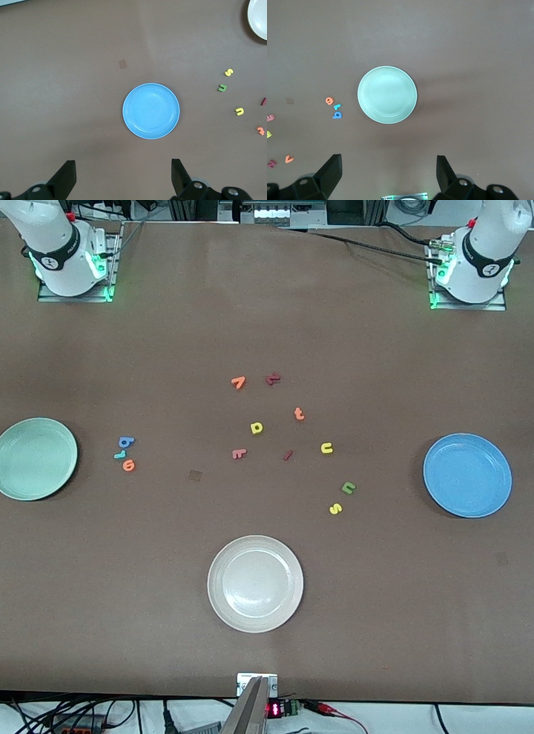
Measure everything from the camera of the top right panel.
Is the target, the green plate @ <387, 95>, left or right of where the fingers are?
Left, judging by the image.

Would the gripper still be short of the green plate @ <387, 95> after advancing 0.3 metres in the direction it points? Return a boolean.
true

